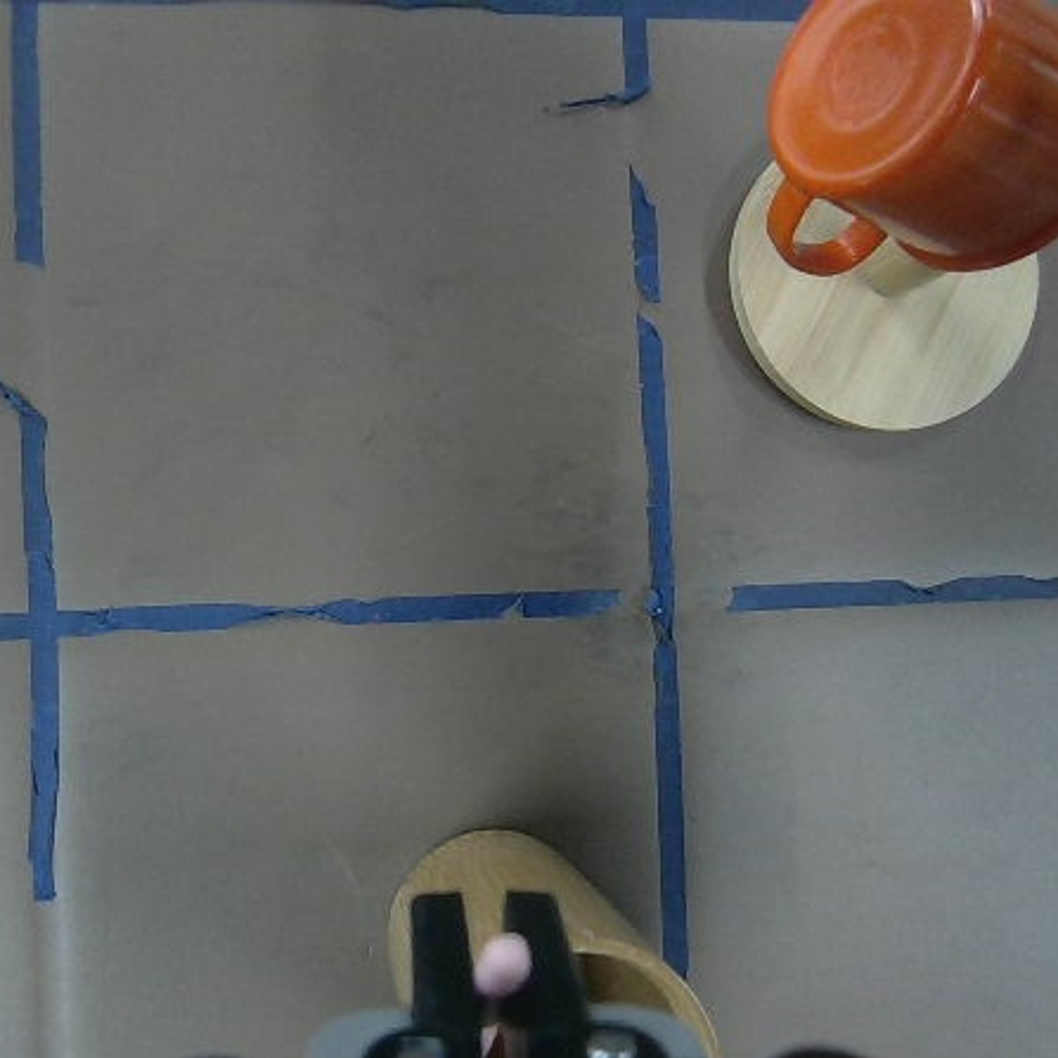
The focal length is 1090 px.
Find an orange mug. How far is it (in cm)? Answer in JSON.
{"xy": [940, 119], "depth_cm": 27.5}
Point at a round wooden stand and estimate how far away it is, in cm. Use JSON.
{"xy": [884, 330], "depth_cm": 42.9}
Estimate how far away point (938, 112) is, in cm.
27.5
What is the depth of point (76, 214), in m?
0.408
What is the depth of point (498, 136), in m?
0.426
